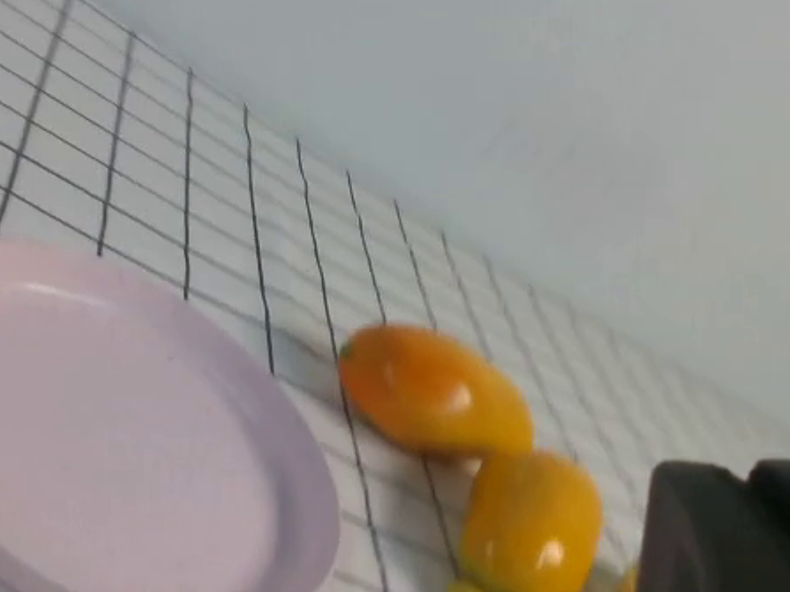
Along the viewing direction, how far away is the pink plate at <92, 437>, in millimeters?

381 mm

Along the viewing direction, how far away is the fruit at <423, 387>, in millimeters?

486 mm

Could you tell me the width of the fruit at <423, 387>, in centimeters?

5.7 cm

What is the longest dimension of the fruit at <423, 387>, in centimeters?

8.6 cm

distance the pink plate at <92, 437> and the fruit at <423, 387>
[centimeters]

16.6 cm

